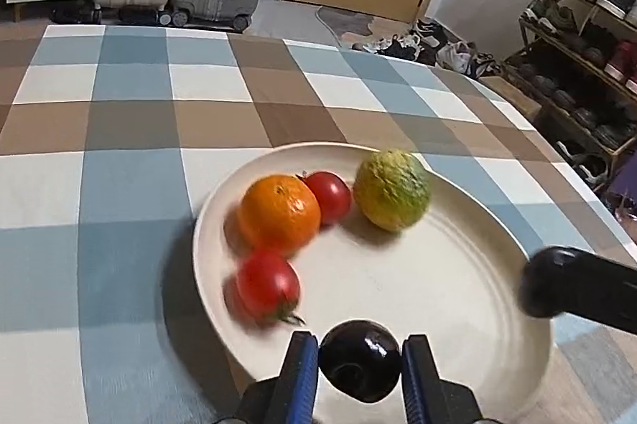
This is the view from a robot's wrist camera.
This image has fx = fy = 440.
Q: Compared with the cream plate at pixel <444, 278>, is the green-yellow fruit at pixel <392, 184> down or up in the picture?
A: up
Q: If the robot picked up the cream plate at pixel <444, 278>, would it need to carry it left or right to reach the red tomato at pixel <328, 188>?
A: left
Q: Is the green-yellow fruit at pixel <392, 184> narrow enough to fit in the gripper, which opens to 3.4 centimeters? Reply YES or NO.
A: NO
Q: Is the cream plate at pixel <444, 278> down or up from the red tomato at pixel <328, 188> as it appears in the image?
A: down
